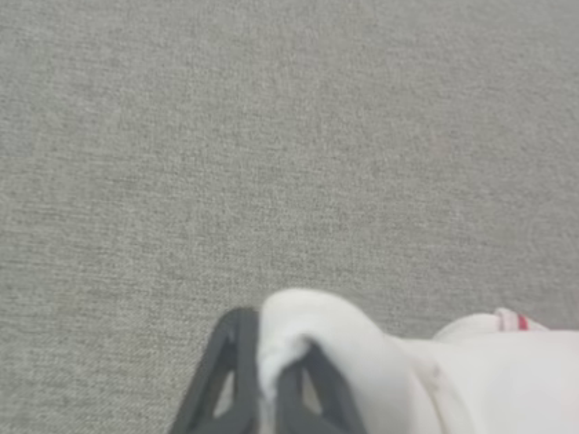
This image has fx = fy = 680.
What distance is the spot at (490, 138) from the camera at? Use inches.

I'd estimate 11.5 inches.

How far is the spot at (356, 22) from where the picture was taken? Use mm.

346 millimetres.

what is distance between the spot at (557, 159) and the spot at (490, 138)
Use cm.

3.1 centimetres

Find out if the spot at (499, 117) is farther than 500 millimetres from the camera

No.

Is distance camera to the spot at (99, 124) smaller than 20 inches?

Yes.

